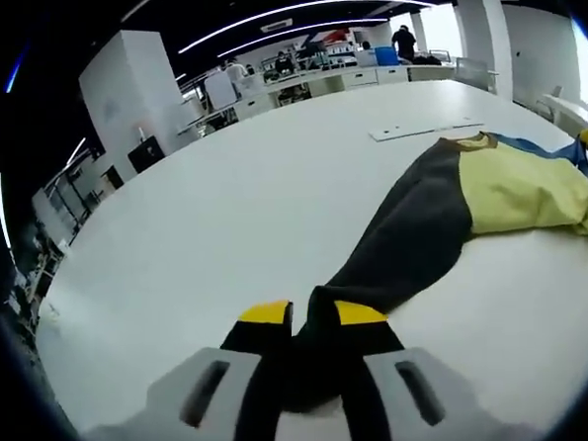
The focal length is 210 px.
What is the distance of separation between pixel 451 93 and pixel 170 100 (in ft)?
9.95

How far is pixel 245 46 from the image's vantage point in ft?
13.45

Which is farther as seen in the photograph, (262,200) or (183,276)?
(262,200)

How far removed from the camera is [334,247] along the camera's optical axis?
0.20 meters

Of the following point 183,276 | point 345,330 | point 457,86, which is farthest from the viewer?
point 457,86

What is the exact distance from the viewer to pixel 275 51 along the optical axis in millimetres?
4315

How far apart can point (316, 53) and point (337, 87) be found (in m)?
3.13

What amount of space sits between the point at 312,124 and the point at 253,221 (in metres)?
0.39

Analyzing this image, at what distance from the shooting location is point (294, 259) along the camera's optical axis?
20.7cm

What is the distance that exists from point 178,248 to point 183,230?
0.141ft

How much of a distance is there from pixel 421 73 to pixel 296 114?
257.5 cm

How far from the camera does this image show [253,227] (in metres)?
0.27

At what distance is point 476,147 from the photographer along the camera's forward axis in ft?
0.74

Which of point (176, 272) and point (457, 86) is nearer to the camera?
point (176, 272)

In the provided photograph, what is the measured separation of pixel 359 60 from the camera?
199.9 cm

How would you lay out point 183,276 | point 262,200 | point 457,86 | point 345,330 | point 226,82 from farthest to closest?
point 226,82 > point 457,86 > point 262,200 > point 183,276 > point 345,330

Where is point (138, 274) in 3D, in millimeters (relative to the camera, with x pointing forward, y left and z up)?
(276, 267, -93)

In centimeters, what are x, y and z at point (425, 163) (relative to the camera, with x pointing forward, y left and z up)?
(23.5, -17.7, 7.7)

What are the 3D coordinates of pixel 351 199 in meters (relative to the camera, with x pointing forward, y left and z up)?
(0.249, -0.070, 0.026)

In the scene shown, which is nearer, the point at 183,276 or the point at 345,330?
the point at 345,330

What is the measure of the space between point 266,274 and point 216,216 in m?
0.16

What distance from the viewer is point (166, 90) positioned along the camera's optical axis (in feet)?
6.76

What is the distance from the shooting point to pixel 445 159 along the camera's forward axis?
0.23 metres
